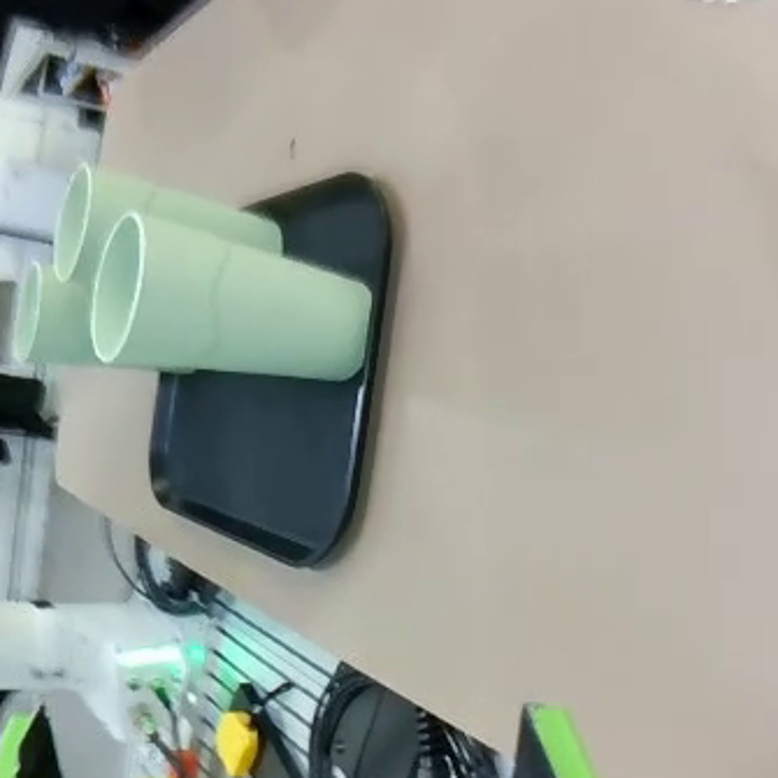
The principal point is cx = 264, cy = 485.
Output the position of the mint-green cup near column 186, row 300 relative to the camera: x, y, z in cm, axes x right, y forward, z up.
(-4.4, 44.0, 10.4)

